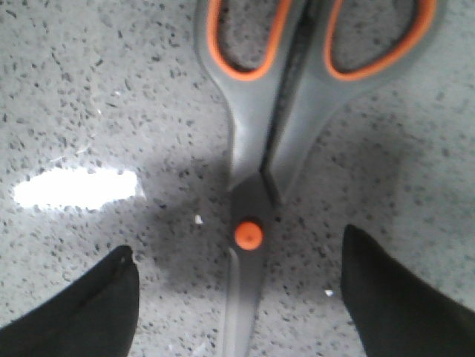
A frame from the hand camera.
gripper axis vs the scissors: inside 4 cm? Yes or no?

Yes

If the gripper moves 6.6 cm in the direction it points, is it still short of the scissors, or not? Yes or no?

No

